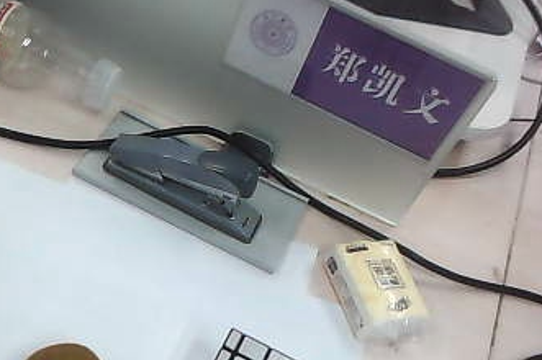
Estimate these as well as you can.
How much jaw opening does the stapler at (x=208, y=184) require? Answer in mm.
54 mm
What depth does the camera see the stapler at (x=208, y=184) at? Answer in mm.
578 mm
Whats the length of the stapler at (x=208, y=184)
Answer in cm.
11.5 cm
